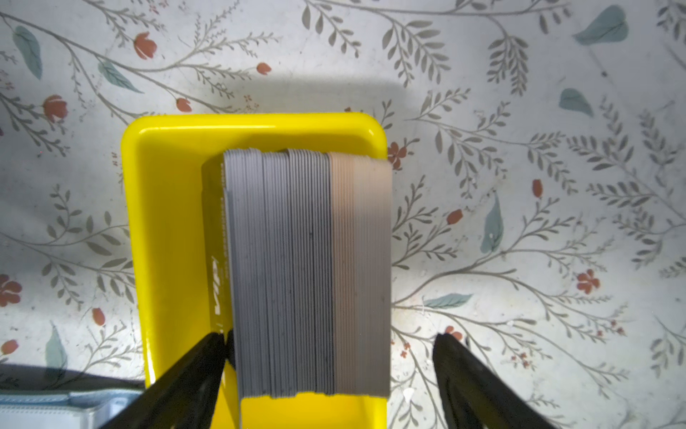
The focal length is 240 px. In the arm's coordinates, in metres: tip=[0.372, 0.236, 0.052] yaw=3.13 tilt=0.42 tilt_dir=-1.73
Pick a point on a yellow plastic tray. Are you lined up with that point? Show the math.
Yellow plastic tray: pixel (168, 145)
Going straight down, the gripper lands at: (329, 302)
Error right in the image: about -0.062 m
Error up in the image: about 0.072 m
Image right, in the arm's axes = (cos(yaw), sin(yaw)) = (cos(3.13), sin(3.13)) = (-1.000, 0.012)
Image up, in the arm's axes = (-sin(yaw), cos(yaw)) = (-0.012, -1.000)
Move = error right * image right + error up * image up = -0.062 * (-1.000, 0.012) + 0.072 * (-0.012, -1.000) = (0.061, -0.073) m
New position = tip + move = (0.372, 0.236) + (0.061, -0.073) = (0.433, 0.163) m
Distance to move = sqrt(0.061^2 + (-0.073)^2) = 0.095 m
Lined up (within 0.02 m)? 0.095 >= 0.02, so no
